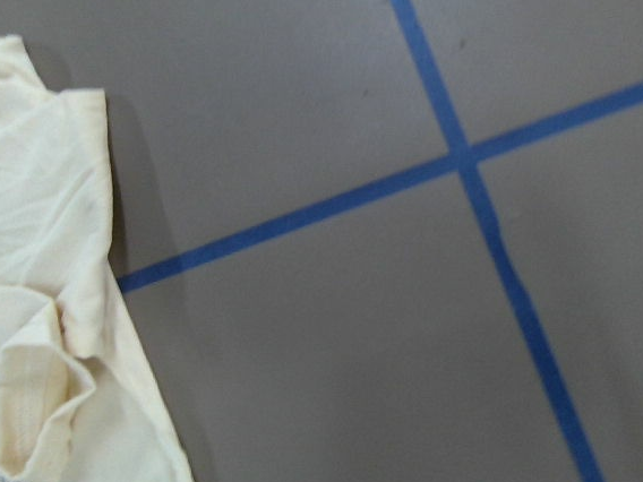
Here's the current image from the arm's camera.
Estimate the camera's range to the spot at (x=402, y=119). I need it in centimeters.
26 cm
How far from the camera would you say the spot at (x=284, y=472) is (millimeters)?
262 mm
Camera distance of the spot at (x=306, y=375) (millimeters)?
264 mm
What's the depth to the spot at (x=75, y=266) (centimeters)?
28 cm
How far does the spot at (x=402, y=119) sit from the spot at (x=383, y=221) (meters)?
0.05 m
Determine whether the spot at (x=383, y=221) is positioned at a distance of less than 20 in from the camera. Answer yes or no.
yes
